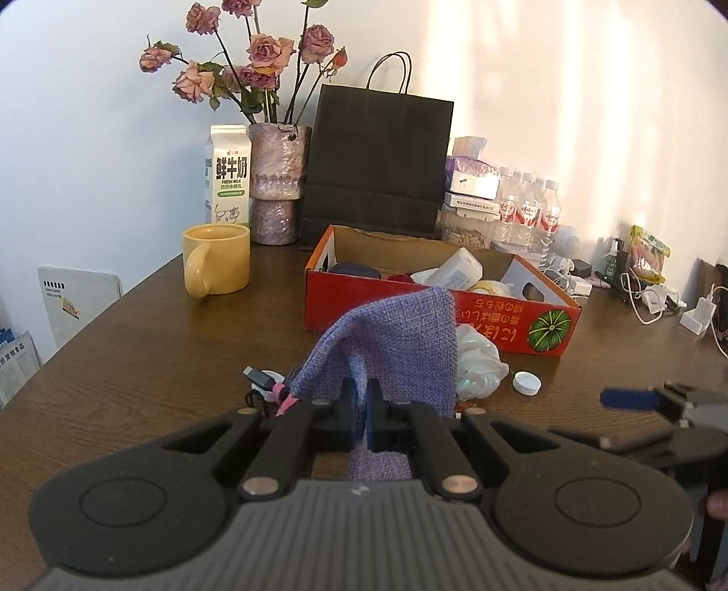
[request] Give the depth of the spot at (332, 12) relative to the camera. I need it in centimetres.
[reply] about 54.2 cm
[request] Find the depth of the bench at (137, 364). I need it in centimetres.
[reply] about 27.2 cm
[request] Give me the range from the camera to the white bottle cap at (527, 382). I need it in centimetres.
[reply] about 31.0 cm
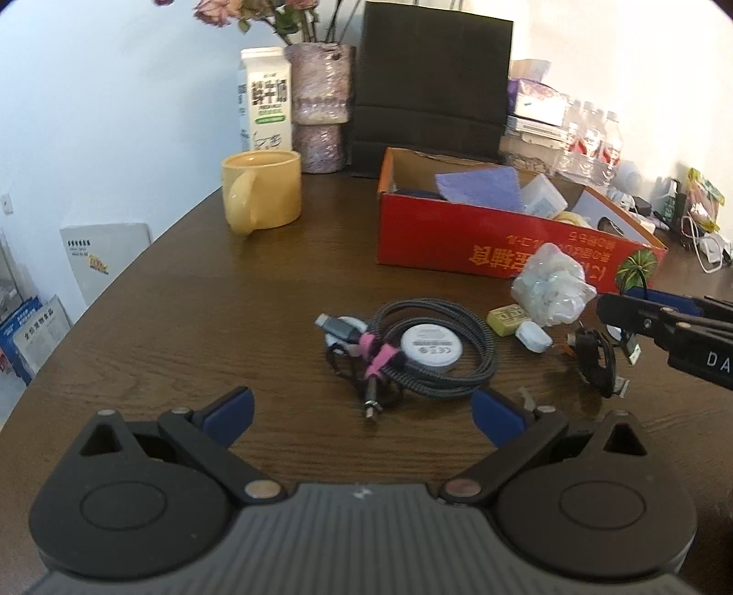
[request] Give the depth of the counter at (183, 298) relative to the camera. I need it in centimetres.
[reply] about 26.8 cm
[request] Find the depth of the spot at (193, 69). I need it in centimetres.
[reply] about 54.2 cm
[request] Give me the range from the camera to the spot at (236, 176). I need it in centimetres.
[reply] about 33.2 cm
